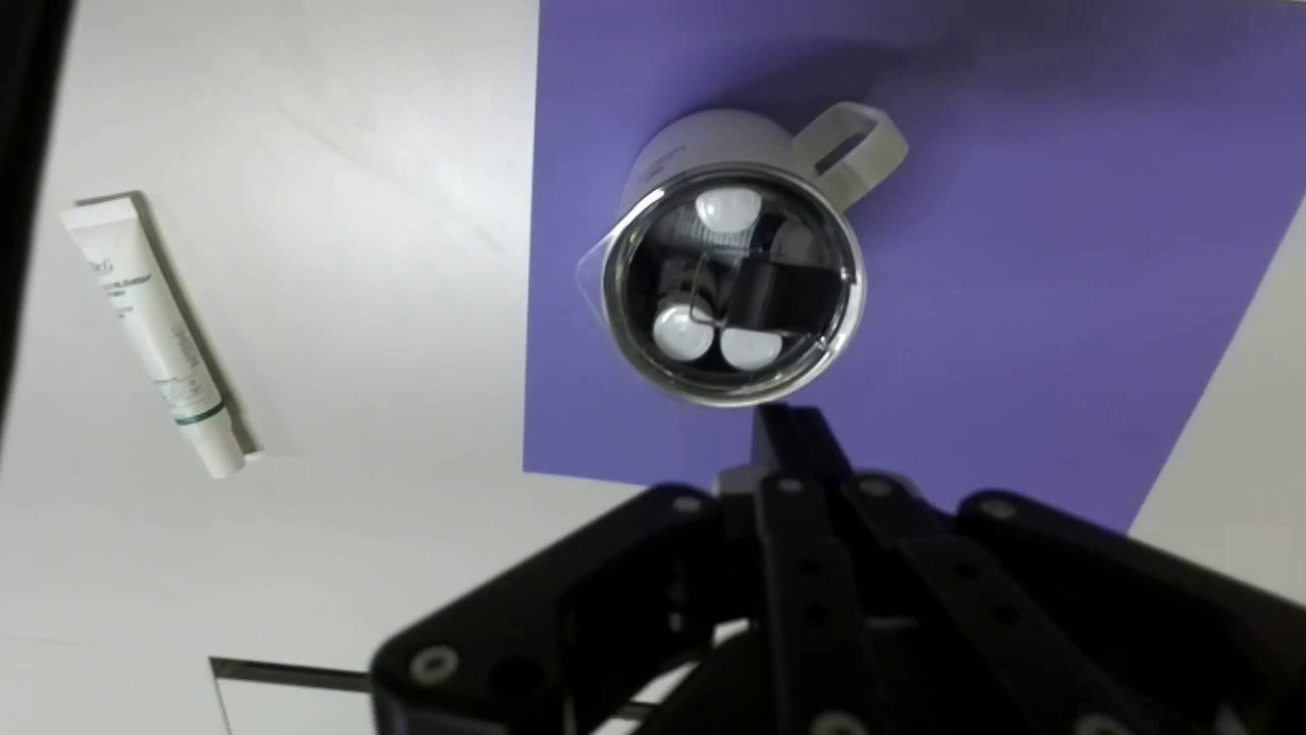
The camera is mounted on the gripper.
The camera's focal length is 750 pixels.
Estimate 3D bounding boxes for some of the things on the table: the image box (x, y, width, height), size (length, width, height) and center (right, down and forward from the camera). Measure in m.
1. white squeeze tube: [62, 197, 183, 281]; [0.139, 0.031, 0.020]; [-0.233, -0.012, 0.365] m

